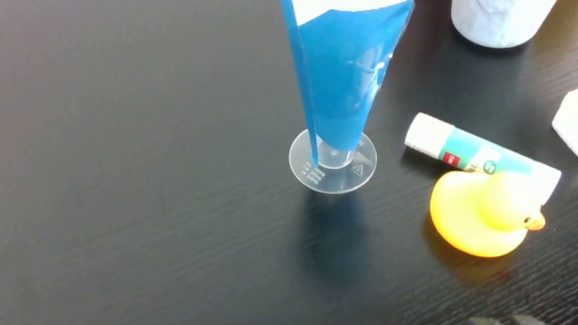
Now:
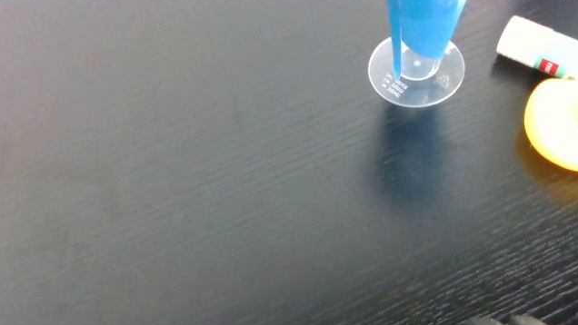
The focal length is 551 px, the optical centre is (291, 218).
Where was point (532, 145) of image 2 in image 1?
[438, 232]
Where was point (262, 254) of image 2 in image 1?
out of view
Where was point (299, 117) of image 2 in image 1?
[223, 201]
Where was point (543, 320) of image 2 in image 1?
out of view
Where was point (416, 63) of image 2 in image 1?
[332, 153]
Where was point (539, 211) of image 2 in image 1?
[446, 293]
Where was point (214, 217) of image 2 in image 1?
[134, 302]
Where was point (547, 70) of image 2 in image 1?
[450, 162]
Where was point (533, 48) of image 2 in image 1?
[436, 142]
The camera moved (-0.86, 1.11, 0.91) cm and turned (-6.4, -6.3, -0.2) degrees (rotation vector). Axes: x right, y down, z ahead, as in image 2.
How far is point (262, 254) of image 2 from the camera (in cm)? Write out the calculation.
Match in image 1: out of view, so can't triangulate
Depth ≈ 26.9 cm
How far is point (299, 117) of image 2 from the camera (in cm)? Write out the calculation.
Match in image 1: (223, 201)
Lens distortion: small
With the camera's turn undone = (223, 201) rotated by (6.4, 6.3, 0.2) degrees = (284, 139)
Parallax in y = 139 - 117 = 22 px
Pixels from centre = 139 - 218 = -79 px
Depth = (focal length · move down - pixels from centre · move ahead) / parallax = (551 · 1.11 - (-79) · 0.91) / 22 = (611.61 - (-71.89)) / 22 = 683.5 / 22 = 31.1 cm
